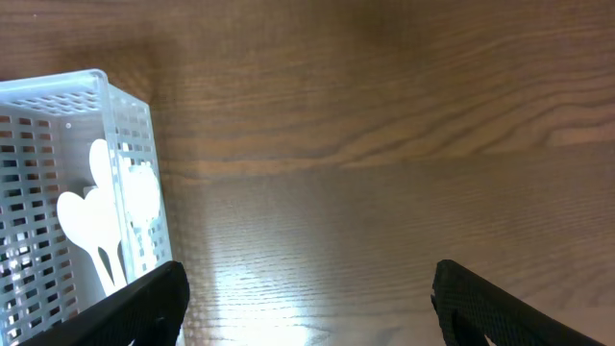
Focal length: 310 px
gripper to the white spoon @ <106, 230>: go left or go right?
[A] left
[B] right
[A]
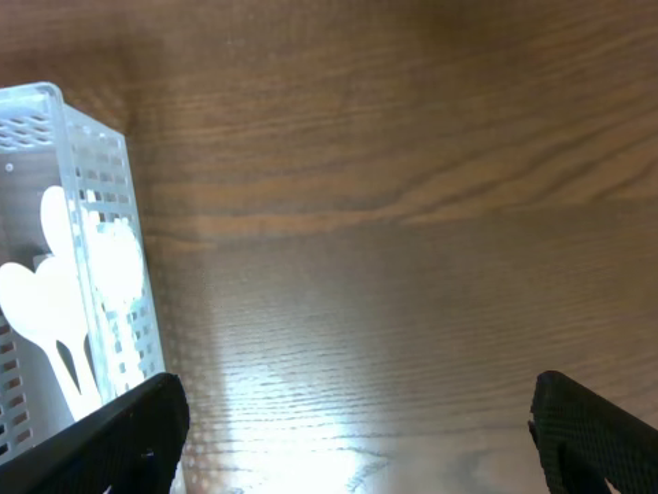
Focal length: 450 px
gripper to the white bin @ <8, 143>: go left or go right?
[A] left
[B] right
[A]
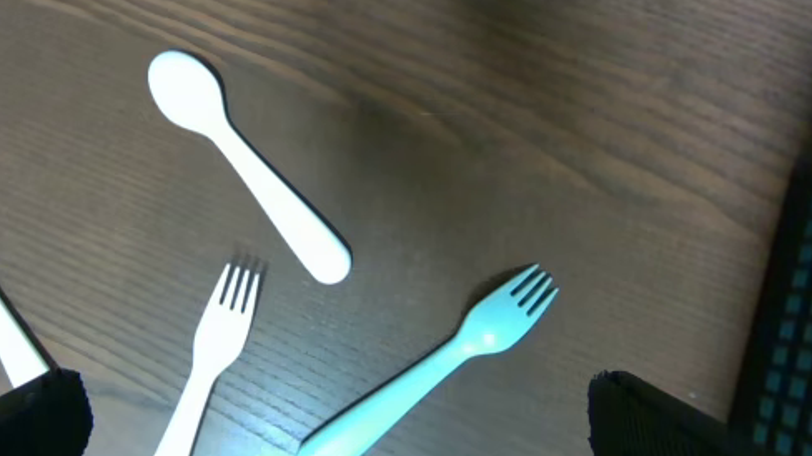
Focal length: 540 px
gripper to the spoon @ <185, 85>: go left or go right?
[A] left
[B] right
[A]
